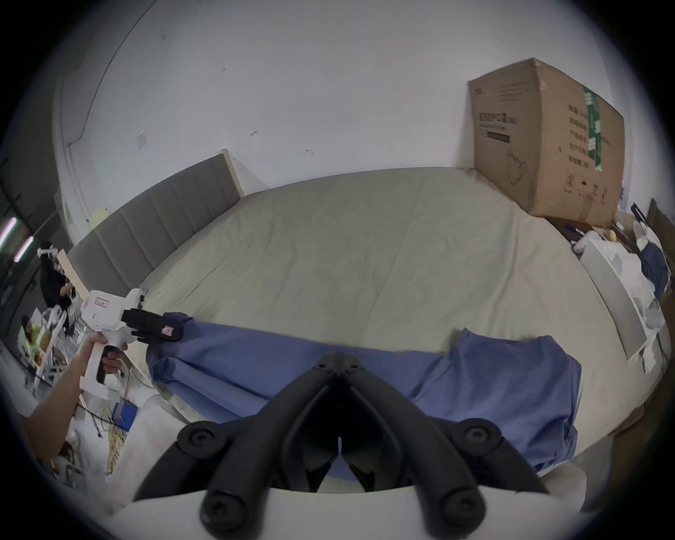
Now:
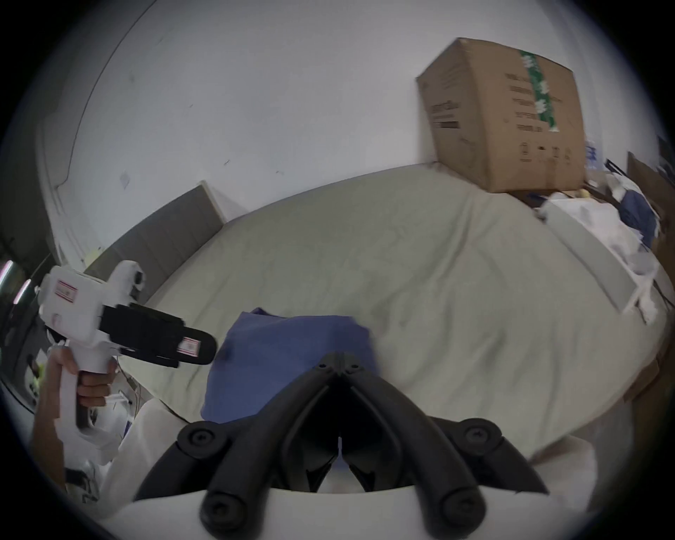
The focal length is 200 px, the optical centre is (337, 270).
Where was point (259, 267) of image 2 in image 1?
[288, 254]
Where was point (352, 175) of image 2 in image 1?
[384, 167]
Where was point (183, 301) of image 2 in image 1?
[194, 279]
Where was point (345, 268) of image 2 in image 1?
[395, 273]
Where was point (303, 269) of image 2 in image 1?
[345, 266]
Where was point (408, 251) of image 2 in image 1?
[461, 266]
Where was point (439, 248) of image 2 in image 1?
[490, 268]
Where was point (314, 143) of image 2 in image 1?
[351, 127]
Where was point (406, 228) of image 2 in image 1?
[456, 239]
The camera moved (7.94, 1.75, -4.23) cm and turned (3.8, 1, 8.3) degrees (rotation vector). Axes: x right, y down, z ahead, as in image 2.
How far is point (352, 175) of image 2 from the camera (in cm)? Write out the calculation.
In image 1: (384, 167)
Lens distortion: too large to triangulate
Depth ≈ 107.2 cm
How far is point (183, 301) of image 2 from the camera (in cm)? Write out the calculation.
In image 1: (194, 279)
Lens distortion: too large to triangulate
Depth ≈ 49.6 cm
